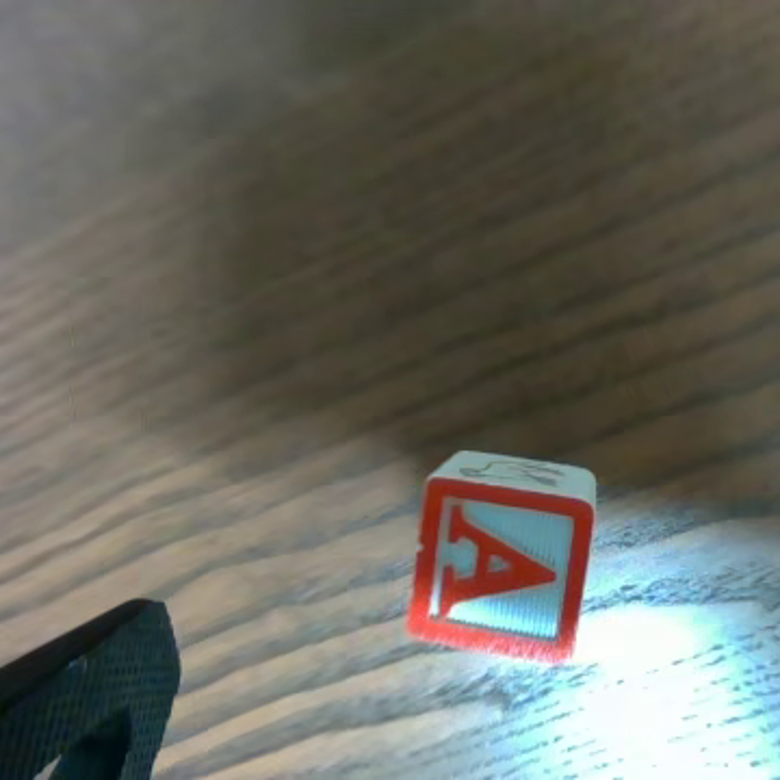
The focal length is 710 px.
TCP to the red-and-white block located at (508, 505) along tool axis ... 2.8 cm
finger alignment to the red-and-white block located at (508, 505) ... right 0.4 cm and up 0.2 cm
